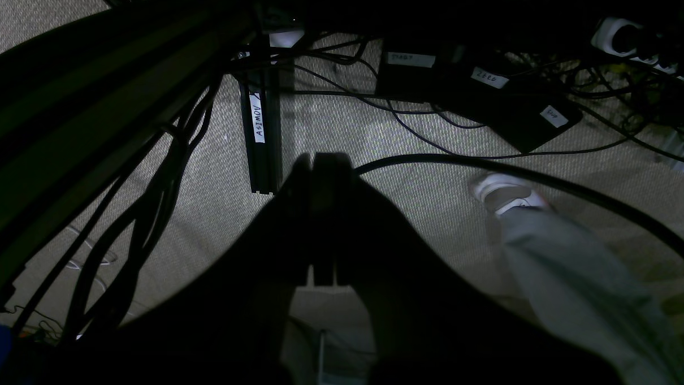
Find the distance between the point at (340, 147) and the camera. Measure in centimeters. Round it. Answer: 65 cm
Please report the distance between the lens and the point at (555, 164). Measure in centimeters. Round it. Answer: 64 cm
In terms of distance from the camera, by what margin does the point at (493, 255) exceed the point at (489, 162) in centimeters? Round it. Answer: 16 cm
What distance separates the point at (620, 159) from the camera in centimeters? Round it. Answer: 62 cm
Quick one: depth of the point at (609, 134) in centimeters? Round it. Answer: 59 cm
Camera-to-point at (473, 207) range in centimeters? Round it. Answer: 71 cm
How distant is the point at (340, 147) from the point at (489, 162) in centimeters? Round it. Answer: 31 cm
